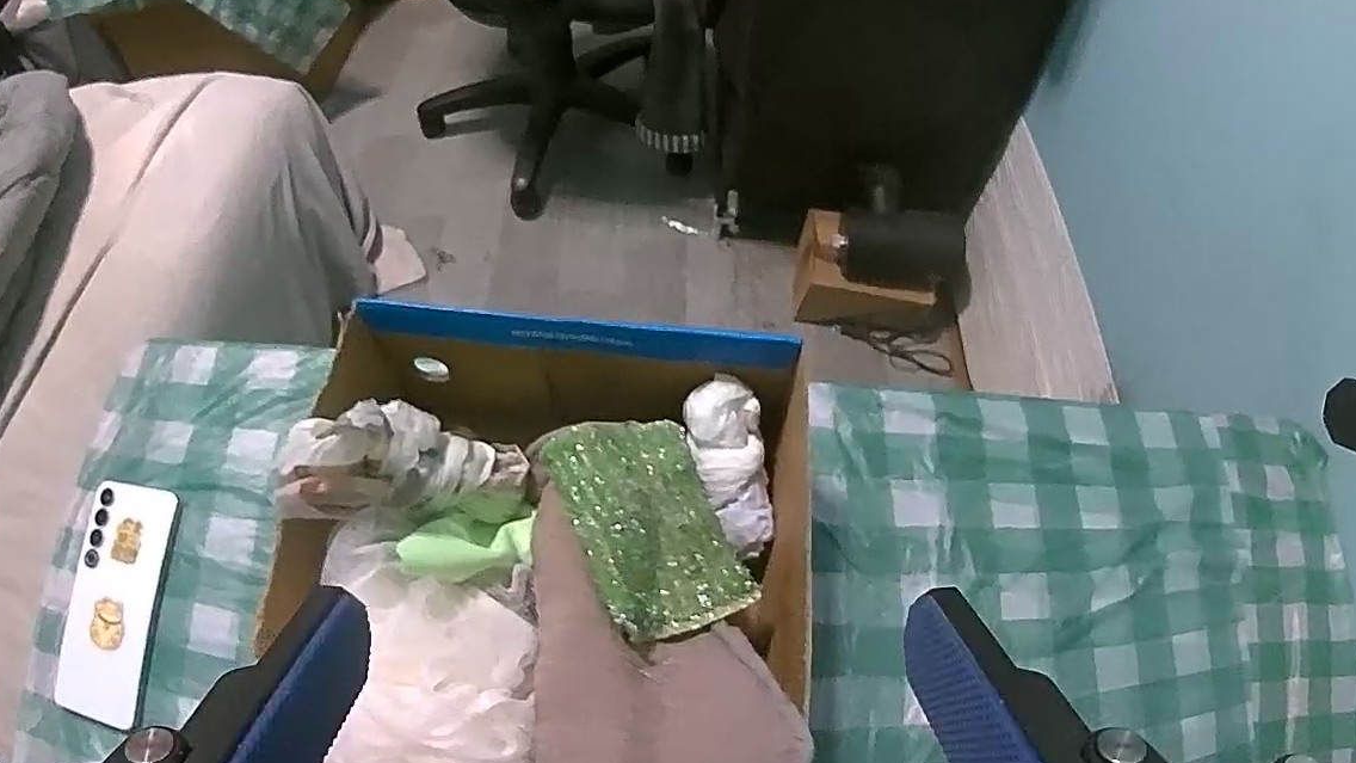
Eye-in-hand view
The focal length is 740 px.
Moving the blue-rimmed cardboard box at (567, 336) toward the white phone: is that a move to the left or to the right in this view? left
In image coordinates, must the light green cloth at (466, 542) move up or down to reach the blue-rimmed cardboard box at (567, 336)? up
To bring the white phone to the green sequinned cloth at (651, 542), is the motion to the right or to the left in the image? right
